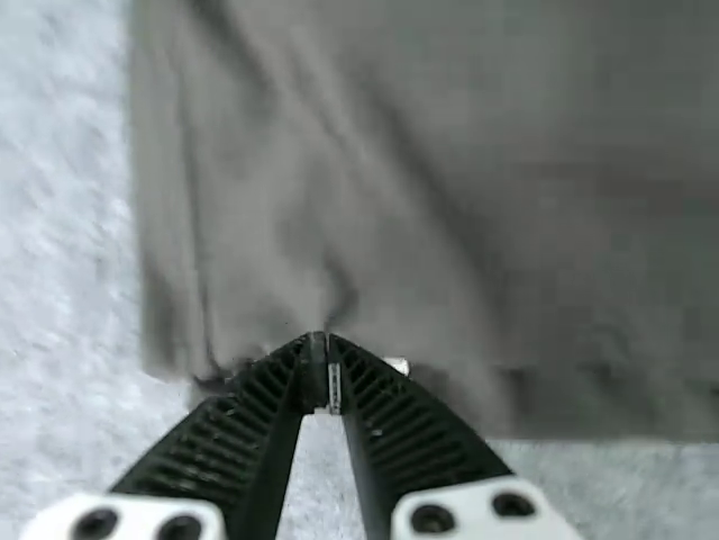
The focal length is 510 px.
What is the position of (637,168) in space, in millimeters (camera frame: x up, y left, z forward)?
(28, -85, 150)

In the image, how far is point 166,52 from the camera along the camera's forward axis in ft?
0.46

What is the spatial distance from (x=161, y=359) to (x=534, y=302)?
0.381ft

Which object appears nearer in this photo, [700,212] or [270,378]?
[270,378]

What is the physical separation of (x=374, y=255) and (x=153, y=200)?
2.62 inches

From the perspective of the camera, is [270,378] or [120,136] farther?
[120,136]

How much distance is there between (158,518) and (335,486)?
0.366 ft

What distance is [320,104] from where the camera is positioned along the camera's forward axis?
5.62 inches

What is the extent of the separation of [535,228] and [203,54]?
0.11 meters

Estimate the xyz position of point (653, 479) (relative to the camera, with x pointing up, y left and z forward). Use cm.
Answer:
(-7.3, -10.4, 17.4)

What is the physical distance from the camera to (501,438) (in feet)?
0.53

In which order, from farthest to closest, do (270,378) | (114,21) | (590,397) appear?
(590,397) > (114,21) > (270,378)

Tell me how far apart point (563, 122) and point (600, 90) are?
0.01m

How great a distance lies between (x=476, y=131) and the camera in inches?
5.80

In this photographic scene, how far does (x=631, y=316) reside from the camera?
0.16 meters

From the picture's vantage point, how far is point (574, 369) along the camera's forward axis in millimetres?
159

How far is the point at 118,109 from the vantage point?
0.468ft

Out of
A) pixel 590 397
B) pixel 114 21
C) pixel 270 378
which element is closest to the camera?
pixel 270 378

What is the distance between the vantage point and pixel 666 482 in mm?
174

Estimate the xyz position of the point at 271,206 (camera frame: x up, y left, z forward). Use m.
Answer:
(0.017, 0.022, 0.150)

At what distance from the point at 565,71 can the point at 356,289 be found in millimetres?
85

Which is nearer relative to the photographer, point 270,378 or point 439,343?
point 270,378

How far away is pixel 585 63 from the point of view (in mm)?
142
